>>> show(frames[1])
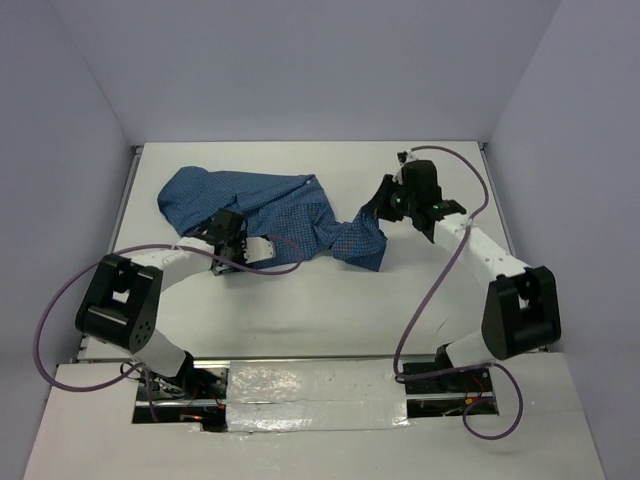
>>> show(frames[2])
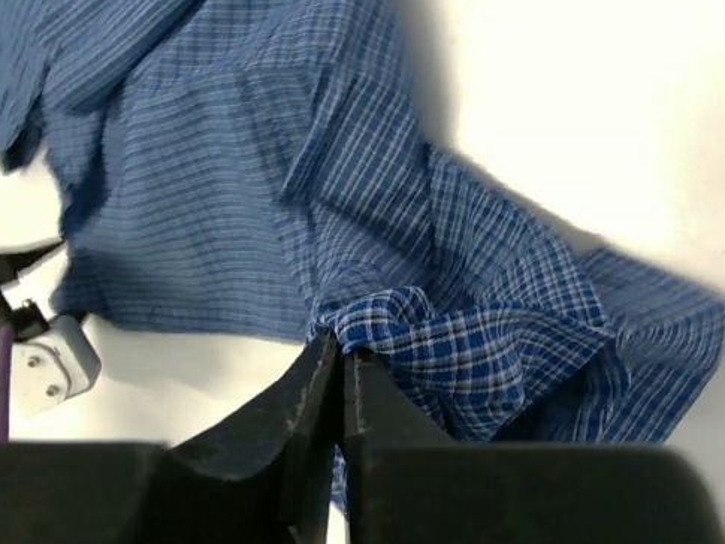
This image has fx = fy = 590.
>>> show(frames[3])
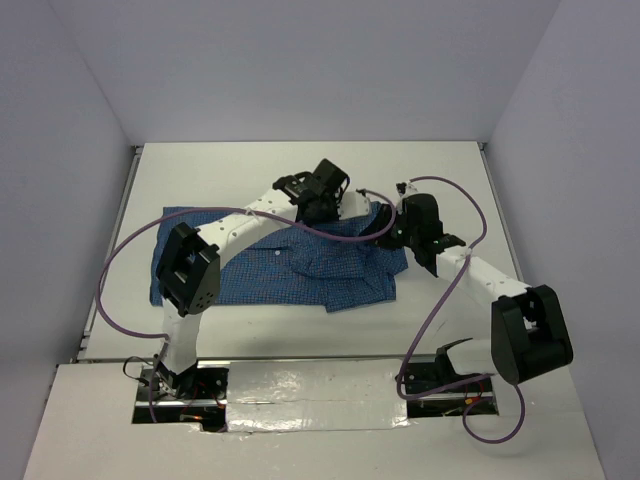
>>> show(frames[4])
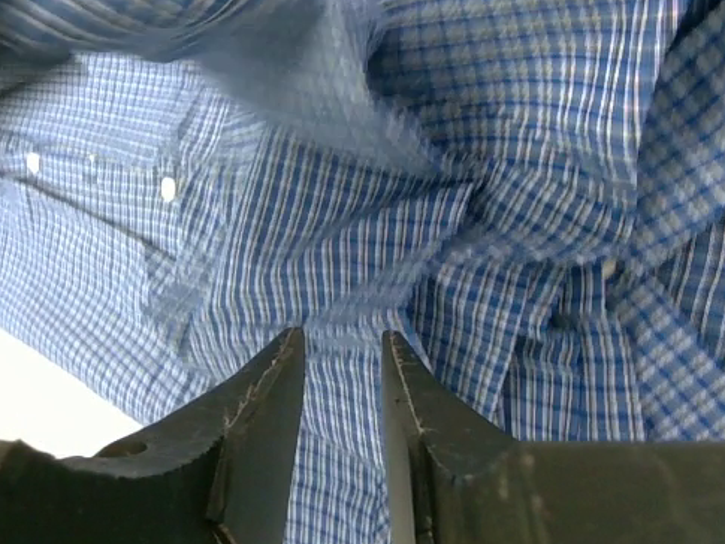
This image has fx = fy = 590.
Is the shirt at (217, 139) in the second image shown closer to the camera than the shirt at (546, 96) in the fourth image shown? nope
